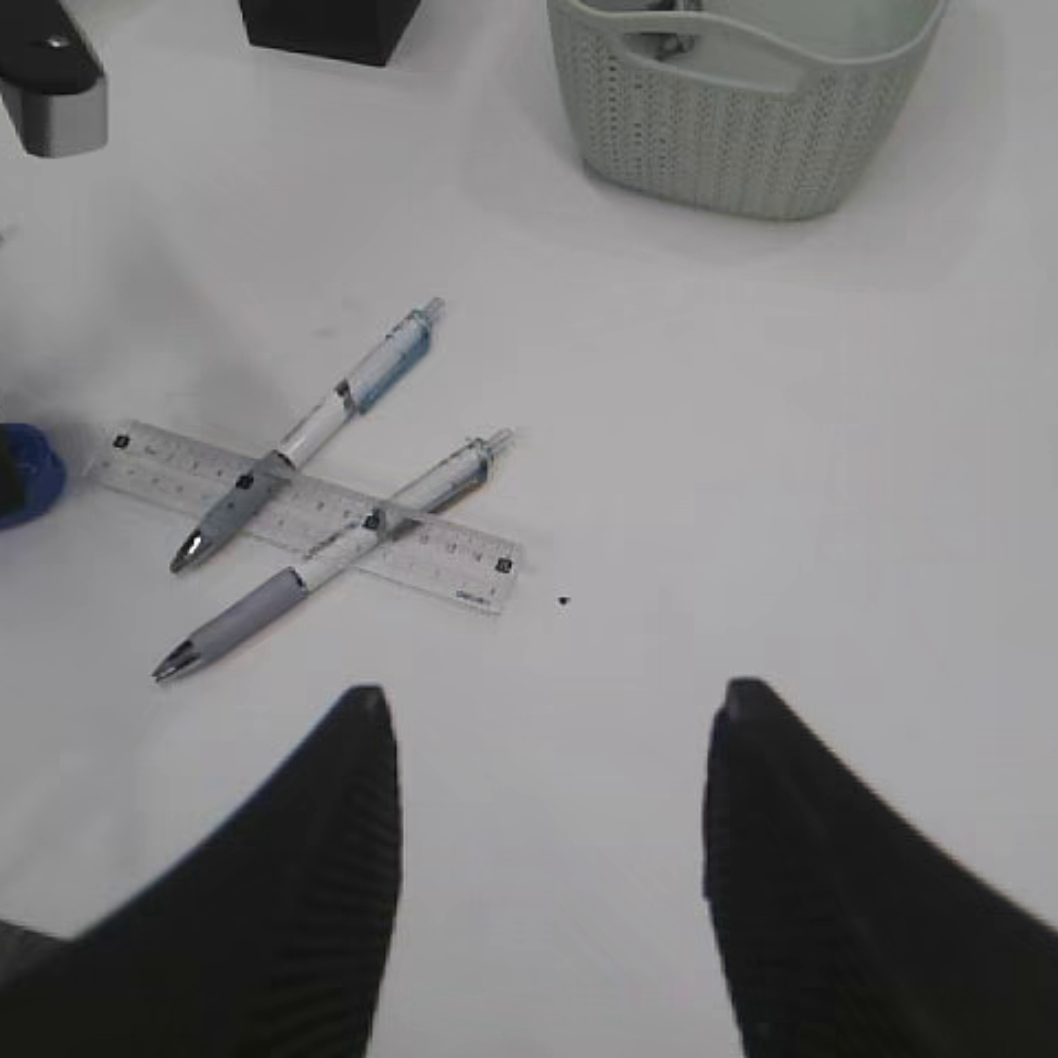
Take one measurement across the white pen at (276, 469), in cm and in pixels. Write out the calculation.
True size ≈ 15.2 cm
Edge pixels: (172, 571), (444, 307)
Size in the image = √((444 − 172)² + (571 − 307)²) = 379 px
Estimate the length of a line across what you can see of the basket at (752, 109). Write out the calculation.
True size ≈ 13.2 cm
Edge pixels: (567, 110), (898, 110)
Size in the image = 898 − 567 = 331 px
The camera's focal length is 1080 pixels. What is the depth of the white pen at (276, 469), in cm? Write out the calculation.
Distance from the camera = focal length × true size / size in the image = 1080 × 15.2 / 379 = 43.3 cm
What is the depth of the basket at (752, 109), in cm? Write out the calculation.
Distance from the camera = focal length × true size / size in the image = 1080 × 13.2 / 331 = 43.1 cm
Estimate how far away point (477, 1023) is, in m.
0.309
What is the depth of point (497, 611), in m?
0.366
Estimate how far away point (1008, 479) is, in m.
0.401
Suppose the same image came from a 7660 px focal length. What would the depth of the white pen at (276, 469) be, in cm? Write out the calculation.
Distance from the camera = focal length × true size / size in the image = 7660 × 15.2 / 379 = 307.2 cm
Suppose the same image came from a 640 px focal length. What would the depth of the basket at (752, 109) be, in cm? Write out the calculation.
Distance from the camera = focal length × true size / size in the image = 640 × 13.2 / 331 = 25.5 cm
